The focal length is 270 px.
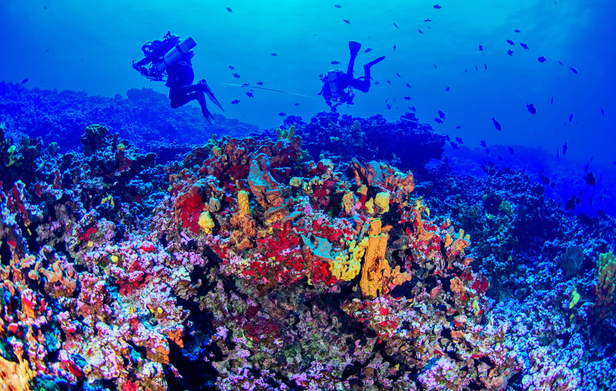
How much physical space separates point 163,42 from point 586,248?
1335 centimetres

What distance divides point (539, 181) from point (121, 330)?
74.2 ft

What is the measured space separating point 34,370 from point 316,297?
2258 mm

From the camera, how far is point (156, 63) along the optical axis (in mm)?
9172

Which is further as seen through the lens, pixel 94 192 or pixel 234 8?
pixel 234 8

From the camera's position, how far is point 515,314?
15.8ft

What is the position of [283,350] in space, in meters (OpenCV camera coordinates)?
(-0.26, 1.68, 2.92)

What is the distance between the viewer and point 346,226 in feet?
10.5

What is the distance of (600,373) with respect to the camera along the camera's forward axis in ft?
12.4

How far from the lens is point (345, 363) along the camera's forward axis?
2977 mm

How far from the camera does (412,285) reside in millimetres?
3420

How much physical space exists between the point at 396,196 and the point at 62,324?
3.93m

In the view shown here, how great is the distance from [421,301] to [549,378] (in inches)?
69.3

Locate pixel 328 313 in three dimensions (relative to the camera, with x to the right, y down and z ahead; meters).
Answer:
(0.23, 1.29, 2.96)

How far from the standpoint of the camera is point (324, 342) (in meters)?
2.95

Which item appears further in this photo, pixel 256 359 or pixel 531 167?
pixel 531 167

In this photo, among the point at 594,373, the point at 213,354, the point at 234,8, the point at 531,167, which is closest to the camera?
the point at 213,354

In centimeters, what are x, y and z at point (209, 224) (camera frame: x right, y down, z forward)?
(-117, 34, 322)

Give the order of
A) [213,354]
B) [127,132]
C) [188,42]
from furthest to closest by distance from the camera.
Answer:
[127,132], [188,42], [213,354]

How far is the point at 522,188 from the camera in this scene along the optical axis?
8828mm

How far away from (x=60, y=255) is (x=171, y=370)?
2466 mm

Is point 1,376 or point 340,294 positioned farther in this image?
point 340,294

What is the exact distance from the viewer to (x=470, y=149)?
3158 cm
